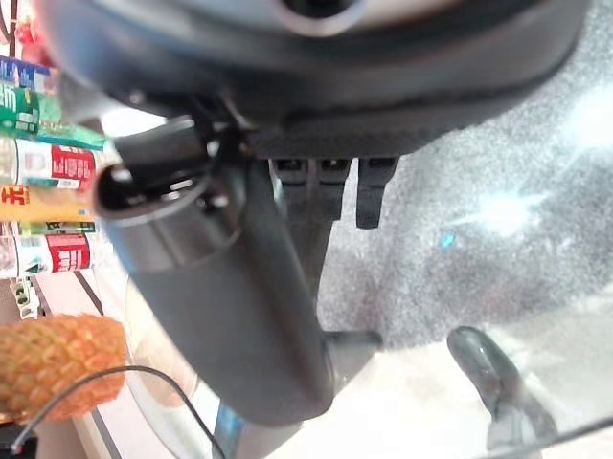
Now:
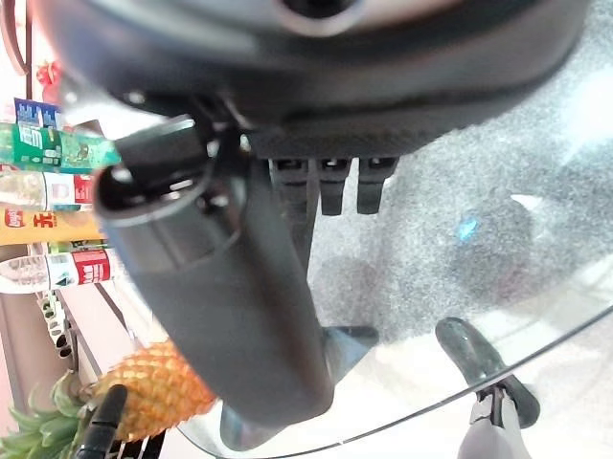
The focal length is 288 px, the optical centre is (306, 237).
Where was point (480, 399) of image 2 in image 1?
[495, 417]
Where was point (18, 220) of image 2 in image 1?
out of view
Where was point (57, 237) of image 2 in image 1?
[30, 216]
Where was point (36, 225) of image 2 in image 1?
[5, 200]
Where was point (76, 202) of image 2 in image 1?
[53, 176]
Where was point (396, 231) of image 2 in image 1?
[409, 230]
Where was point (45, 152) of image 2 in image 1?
[19, 115]
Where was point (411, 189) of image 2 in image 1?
[429, 186]
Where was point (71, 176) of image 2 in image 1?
[48, 146]
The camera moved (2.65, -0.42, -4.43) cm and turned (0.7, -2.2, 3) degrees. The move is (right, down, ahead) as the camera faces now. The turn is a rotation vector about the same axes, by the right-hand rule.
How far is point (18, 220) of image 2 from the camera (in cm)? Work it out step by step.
Same point in image 1: out of view, so can't triangulate
Depth ≈ 39.8 cm
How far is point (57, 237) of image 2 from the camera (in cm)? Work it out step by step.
Same point in image 1: (30, 216)
Lens distortion: small
Without the rotation = (30, 216) rotated by (-0.7, 2.2, -3) degrees = (50, 234)
Parallax in x = 50 - 57 = -7 px, too small to triangulate
Depth ≈ 43.2 cm
